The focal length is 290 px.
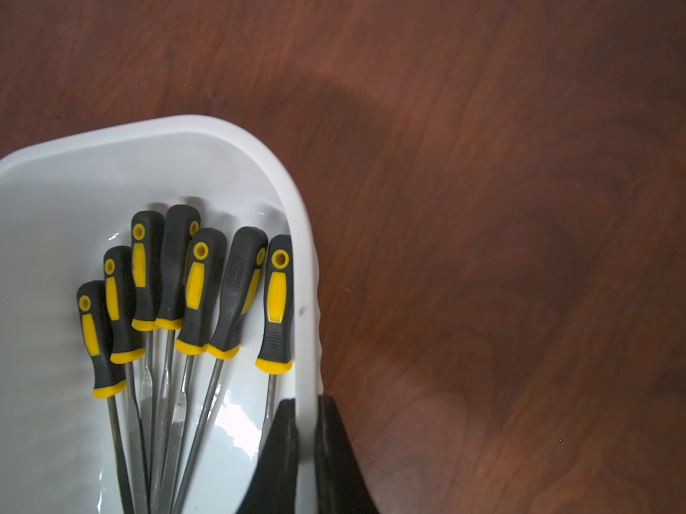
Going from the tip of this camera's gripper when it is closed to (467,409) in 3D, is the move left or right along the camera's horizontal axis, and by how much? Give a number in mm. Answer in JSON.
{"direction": "right", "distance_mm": 62}

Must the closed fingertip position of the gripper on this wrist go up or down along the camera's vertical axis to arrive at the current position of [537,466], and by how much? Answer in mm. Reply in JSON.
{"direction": "down", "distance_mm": 29}

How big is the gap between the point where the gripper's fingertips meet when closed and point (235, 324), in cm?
6.1

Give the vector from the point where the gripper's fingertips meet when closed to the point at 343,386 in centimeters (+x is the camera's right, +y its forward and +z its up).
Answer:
(0.9, 4.4, -0.8)

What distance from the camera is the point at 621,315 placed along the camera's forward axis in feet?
0.412

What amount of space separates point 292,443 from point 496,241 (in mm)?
112

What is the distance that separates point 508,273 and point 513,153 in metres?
0.049

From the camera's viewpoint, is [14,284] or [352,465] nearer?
[352,465]

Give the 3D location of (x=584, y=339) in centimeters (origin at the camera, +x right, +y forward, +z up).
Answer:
(9.5, 12.7, -3.1)

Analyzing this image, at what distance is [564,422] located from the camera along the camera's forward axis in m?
0.126

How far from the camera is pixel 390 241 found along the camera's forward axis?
14.1 cm

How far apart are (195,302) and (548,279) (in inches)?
6.11

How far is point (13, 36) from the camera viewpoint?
193 millimetres

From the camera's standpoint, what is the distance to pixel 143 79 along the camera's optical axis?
170mm

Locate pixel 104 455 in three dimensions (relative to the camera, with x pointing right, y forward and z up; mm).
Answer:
(-142, 157, -110)

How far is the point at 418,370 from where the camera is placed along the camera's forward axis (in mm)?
135

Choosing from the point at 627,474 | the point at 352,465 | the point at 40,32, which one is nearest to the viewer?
the point at 352,465

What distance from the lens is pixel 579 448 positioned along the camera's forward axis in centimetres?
12.5

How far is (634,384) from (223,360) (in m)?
0.174

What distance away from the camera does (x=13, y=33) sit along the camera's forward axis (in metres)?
0.193

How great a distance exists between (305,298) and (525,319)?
99mm

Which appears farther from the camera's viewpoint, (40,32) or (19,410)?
(40,32)

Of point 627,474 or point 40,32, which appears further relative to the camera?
point 40,32

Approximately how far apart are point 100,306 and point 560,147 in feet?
0.749

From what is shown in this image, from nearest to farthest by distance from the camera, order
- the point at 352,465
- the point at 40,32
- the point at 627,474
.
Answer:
the point at 352,465 → the point at 627,474 → the point at 40,32

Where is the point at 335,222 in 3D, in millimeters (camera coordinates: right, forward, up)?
(-5, 145, 16)

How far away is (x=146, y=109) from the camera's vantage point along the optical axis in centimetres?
16.8
